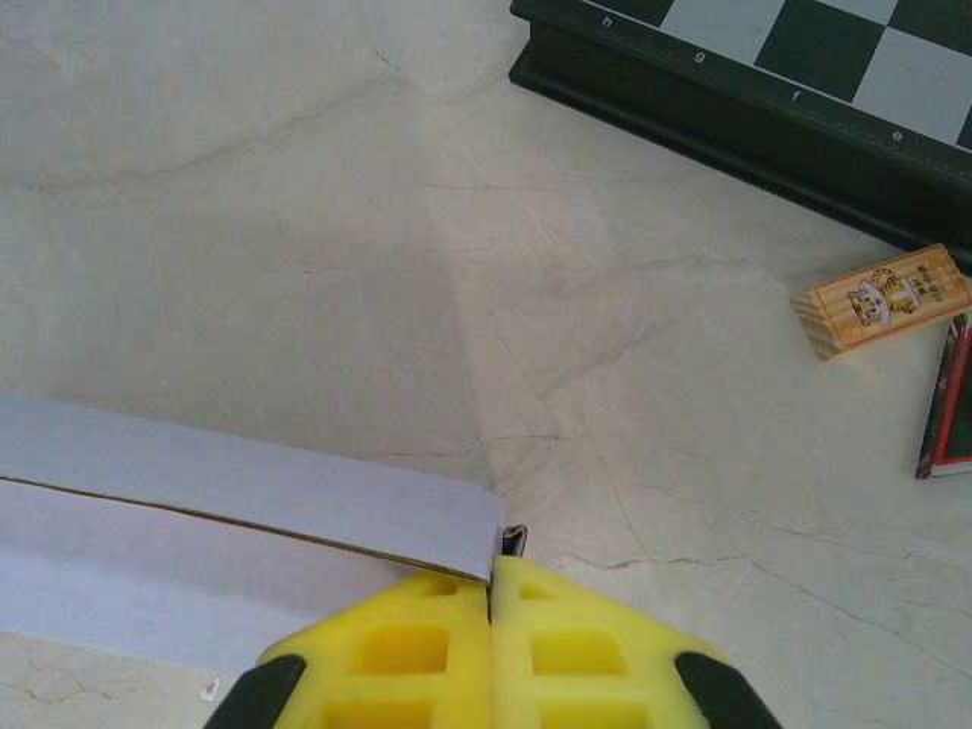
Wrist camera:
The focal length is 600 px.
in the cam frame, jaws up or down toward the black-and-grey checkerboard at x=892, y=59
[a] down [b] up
b
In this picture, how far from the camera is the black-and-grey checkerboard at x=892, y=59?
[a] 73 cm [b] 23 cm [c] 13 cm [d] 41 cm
b
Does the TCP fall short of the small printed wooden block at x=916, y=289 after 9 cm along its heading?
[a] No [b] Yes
b
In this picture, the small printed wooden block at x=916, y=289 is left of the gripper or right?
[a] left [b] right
b
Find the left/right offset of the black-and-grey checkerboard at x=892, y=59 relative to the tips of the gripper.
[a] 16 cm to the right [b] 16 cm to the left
a
